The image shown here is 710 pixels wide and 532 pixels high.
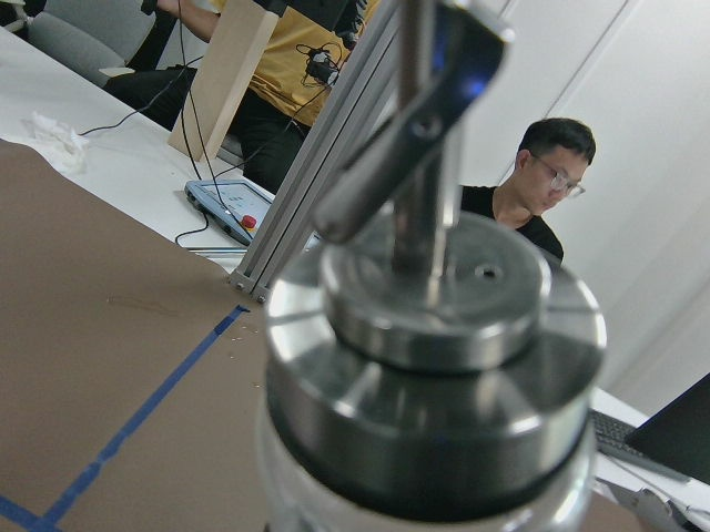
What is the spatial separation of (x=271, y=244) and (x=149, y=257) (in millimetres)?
152

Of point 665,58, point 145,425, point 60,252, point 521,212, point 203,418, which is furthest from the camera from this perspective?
point 665,58

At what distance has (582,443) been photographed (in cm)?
14.4

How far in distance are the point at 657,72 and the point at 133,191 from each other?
7.507ft

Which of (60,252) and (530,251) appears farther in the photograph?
(60,252)

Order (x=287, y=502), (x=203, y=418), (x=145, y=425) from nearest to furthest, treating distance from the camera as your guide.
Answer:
(x=287, y=502) < (x=145, y=425) < (x=203, y=418)

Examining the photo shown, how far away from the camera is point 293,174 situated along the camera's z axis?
605 mm

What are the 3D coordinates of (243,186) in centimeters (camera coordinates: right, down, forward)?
(-27.0, -18.6, 122.8)

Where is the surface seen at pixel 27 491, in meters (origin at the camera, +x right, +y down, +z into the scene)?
(-0.216, 0.149, 0.334)

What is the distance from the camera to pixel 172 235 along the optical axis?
0.922m

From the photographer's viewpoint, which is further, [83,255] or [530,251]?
[83,255]

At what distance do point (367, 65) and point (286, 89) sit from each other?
3.723ft

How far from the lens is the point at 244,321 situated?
62.0cm

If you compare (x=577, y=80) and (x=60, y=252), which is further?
(x=577, y=80)

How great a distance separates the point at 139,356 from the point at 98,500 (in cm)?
15.7

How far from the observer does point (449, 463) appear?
0.124 m

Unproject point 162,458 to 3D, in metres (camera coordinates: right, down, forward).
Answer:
(-0.154, 0.154, 0.407)

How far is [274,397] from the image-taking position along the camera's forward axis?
14.5 cm

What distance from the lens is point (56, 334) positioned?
18.06 inches

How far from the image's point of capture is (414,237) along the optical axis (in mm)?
139

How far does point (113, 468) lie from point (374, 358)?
33.2 cm

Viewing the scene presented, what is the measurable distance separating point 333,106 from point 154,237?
0.298 m

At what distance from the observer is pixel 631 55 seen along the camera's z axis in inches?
89.17
